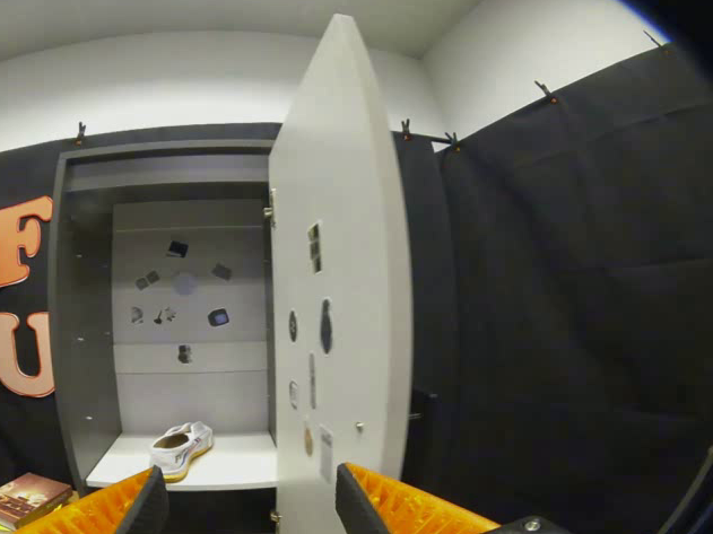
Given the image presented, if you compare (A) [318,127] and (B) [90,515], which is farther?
(A) [318,127]

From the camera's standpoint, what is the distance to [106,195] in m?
0.543

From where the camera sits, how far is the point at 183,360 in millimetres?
713

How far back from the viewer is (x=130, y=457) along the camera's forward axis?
1.623 feet

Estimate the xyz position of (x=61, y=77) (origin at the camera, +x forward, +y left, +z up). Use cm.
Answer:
(112.3, 125.7, 115.2)

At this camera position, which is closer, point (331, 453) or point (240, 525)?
point (331, 453)

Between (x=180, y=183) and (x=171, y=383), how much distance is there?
0.497m

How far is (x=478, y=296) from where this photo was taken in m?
1.214

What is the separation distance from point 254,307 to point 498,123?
110.6cm

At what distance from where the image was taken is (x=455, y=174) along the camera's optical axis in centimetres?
134.2

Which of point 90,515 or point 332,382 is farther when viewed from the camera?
point 332,382

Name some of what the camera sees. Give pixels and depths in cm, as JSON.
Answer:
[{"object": "white shoe", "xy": [180, 448], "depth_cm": 47.8}, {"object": "grey shoe cabinet", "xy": [79, 349], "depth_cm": 46.9}]

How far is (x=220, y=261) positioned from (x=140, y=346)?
0.286m

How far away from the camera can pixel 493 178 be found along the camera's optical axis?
120.9 cm

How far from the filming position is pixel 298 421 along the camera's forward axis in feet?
1.206

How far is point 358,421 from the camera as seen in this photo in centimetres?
21.6

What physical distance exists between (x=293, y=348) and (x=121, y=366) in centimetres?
52.1

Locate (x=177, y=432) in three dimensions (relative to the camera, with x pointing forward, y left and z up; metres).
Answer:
(0.535, 0.304, -0.337)
